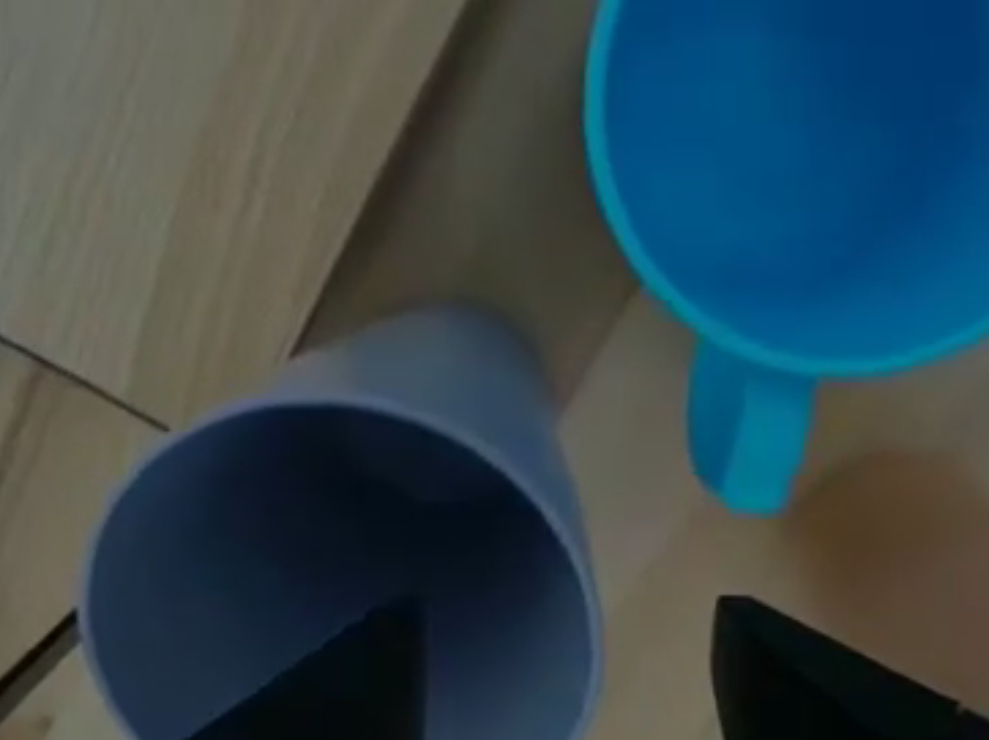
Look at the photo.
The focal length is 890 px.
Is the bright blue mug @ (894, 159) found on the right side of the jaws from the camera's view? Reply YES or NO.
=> YES
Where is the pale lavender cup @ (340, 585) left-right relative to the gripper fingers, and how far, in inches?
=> About 2 inches left.
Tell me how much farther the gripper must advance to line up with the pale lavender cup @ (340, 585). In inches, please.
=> The pale lavender cup @ (340, 585): 4 inches.
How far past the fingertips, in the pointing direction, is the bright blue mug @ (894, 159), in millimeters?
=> 129 millimeters ahead.
